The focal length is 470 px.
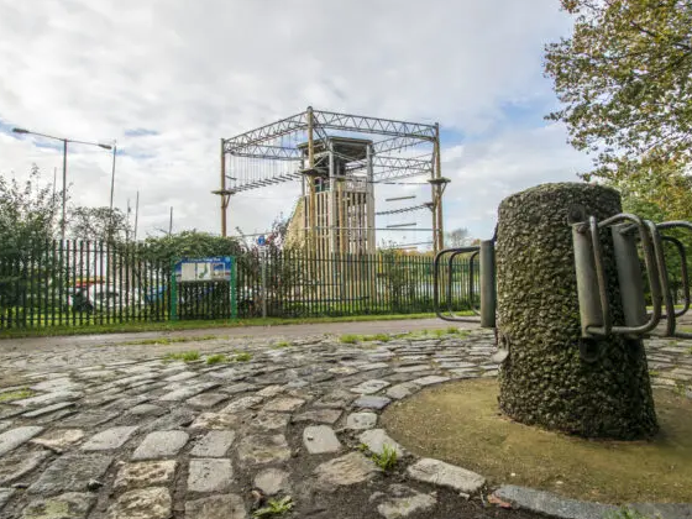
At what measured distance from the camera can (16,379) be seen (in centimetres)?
447

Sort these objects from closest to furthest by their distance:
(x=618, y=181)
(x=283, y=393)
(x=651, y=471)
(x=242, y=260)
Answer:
(x=651, y=471) → (x=283, y=393) → (x=618, y=181) → (x=242, y=260)

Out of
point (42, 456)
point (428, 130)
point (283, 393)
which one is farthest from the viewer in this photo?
point (428, 130)

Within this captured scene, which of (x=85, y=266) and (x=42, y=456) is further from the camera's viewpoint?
(x=85, y=266)

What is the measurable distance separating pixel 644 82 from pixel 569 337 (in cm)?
718

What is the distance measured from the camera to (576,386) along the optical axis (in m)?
2.38

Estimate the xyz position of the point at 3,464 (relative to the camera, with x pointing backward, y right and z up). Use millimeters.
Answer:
(-2356, -1646, -986)

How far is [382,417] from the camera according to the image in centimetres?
290

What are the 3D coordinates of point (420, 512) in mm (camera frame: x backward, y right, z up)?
(-1788, 291, -972)

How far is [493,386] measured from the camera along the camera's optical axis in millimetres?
3536

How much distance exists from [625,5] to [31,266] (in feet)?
43.2

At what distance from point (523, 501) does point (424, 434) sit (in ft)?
2.66

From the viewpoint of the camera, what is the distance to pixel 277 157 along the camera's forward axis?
70.8 ft

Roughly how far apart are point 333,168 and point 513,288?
1765cm

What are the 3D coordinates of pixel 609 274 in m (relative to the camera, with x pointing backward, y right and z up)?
(-2.37, 1.39, -0.08)

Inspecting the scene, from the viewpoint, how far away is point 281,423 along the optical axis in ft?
9.34

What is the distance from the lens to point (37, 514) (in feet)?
6.14

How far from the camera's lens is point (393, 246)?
18.2 m

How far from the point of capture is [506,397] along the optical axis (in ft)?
8.98

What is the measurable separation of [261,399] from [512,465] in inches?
71.9

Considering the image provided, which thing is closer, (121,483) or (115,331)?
(121,483)

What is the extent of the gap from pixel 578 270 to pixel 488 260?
826 mm

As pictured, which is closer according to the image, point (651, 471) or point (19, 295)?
point (651, 471)
